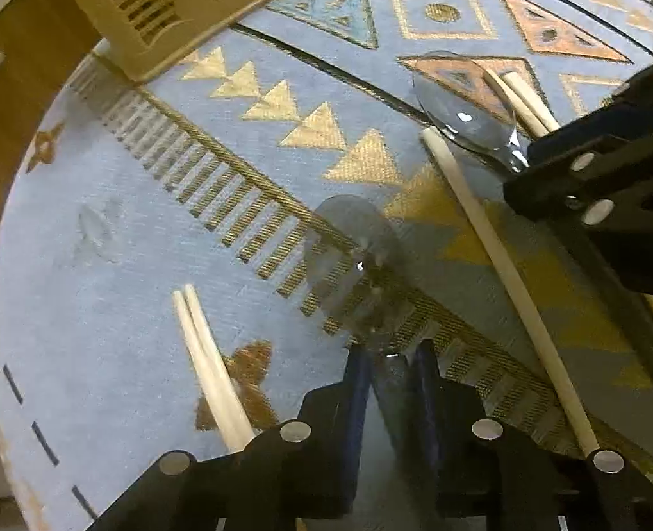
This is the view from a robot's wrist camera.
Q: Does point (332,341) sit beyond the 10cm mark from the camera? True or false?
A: true
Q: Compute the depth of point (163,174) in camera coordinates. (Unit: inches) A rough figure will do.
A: 7in
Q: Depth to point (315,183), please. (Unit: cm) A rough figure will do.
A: 15cm
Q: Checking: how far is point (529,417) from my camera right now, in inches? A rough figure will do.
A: 5in
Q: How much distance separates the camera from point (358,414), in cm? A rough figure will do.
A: 9cm
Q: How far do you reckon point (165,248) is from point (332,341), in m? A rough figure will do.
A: 0.08m
